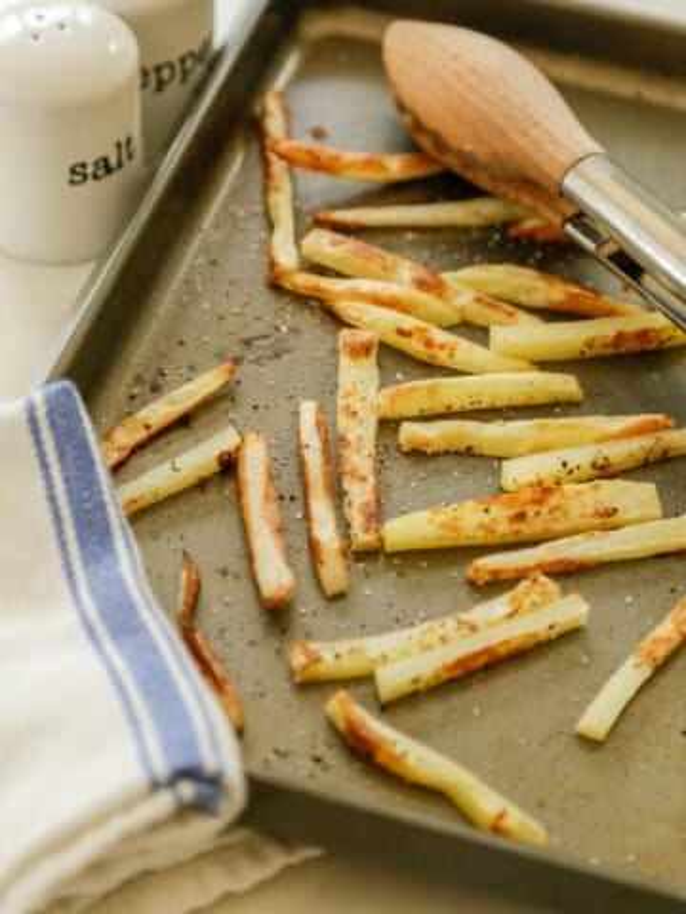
Operator: What is the longest dimension of the pale french fry located at (524, 516)?
Robot: Looks like 8.3 centimetres.
Operator: Looking at the pale french fry located at (524, 516), how wide is it?
Robot: I'd estimate 1.5 centimetres.
